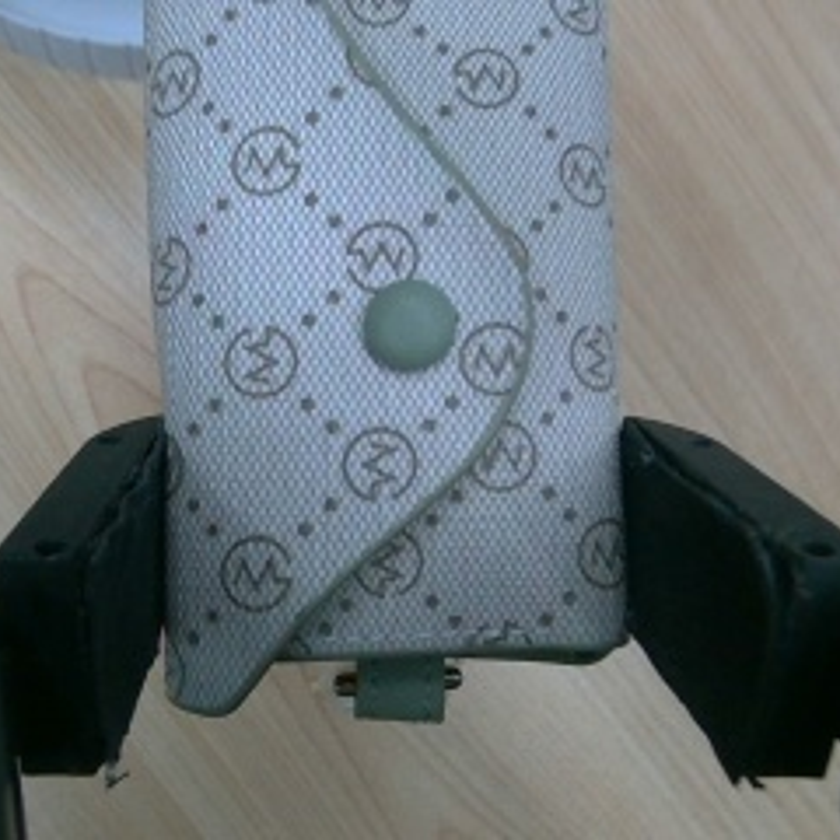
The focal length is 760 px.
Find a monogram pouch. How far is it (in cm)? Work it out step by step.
Position in the image: (386, 330)
Opposite edges: (161, 357), (615, 343)
Size in the image = sqrt((615 - 161)^2 + (357 - 343)^2) = 454 px
Actual size: about 5.2 cm
Depth = focal length * actual size / size in the image = 760 * 5.2 / 454 = 8.7 cm
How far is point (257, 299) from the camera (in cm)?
8.1
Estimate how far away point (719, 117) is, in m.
0.217
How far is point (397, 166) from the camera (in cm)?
8.1
